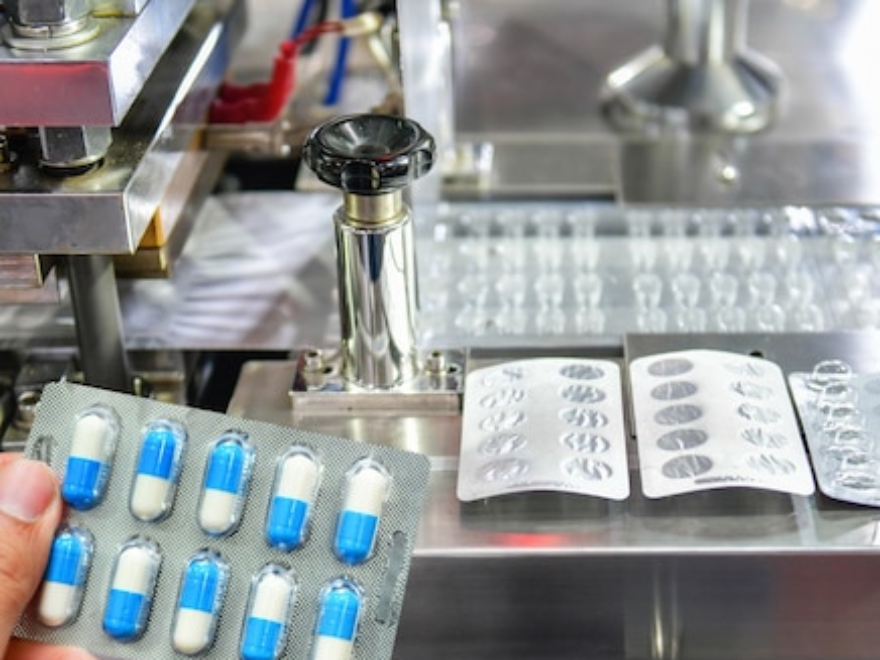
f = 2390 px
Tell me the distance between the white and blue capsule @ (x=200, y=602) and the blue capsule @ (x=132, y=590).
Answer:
14 mm
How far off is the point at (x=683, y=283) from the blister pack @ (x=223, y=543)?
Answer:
178 mm
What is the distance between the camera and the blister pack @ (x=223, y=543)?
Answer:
502 mm
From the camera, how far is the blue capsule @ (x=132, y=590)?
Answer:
495 mm
